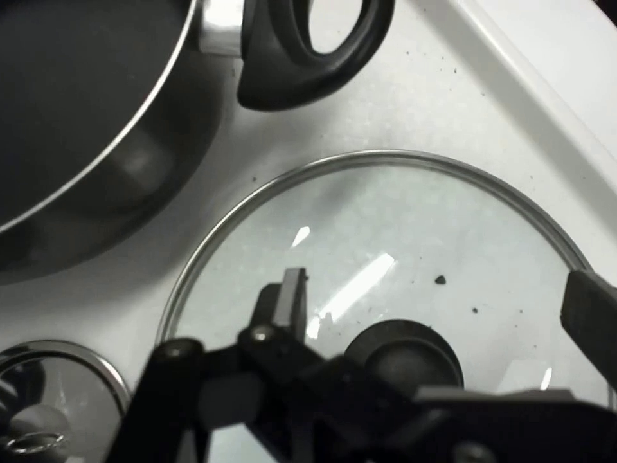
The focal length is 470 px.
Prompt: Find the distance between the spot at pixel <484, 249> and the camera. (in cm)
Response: 26.9

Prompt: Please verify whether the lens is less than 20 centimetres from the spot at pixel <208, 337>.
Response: no

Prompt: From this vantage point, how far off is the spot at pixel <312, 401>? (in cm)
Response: 9.0

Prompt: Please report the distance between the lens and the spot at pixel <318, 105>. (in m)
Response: 0.291

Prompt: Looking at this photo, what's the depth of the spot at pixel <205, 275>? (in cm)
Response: 27.7

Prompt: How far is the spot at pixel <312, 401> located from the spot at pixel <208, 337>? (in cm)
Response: 19.2

